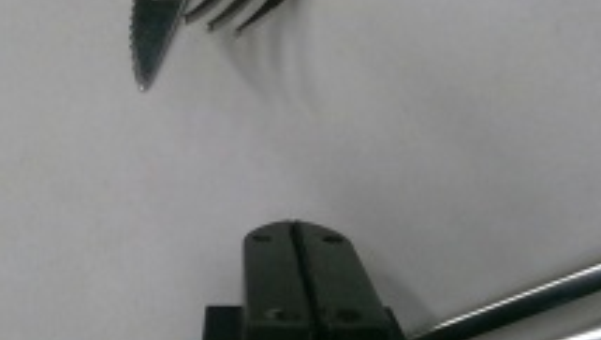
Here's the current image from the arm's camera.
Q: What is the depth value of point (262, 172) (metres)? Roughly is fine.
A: 0.12 m
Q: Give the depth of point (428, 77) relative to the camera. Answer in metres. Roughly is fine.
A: 0.13 m
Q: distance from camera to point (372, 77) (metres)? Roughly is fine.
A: 0.13 m
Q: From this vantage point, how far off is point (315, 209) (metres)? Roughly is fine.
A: 0.12 m
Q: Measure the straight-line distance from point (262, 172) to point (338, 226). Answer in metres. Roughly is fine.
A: 0.02 m
